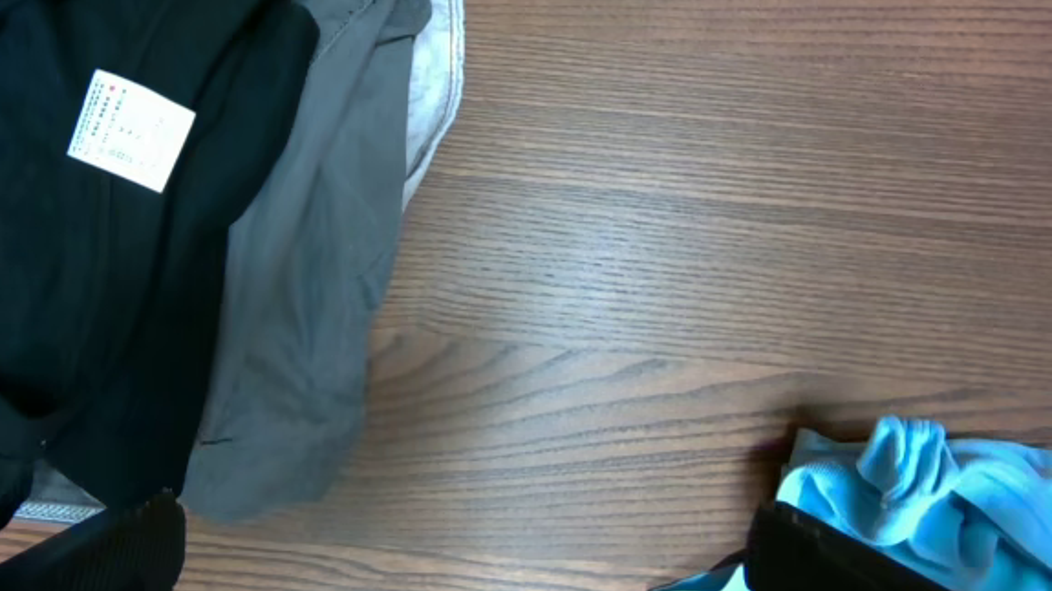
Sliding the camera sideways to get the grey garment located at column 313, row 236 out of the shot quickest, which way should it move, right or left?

right

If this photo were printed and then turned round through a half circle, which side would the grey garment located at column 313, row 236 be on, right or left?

right

